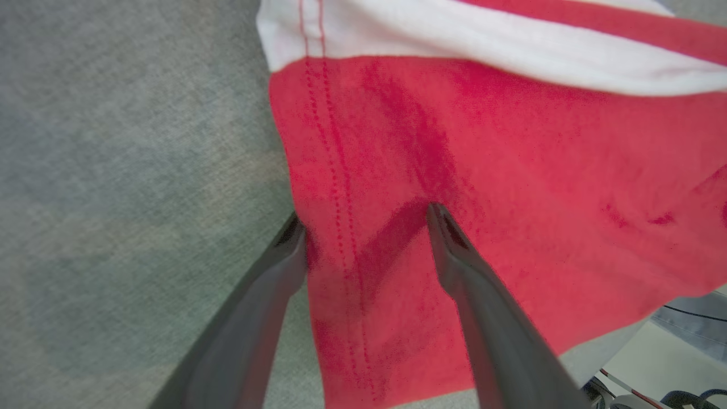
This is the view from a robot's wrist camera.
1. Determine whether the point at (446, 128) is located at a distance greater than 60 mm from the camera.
Yes
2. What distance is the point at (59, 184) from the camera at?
Around 7.5 cm
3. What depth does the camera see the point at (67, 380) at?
Around 8.6 cm
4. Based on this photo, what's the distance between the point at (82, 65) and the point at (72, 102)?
Around 1.1 cm
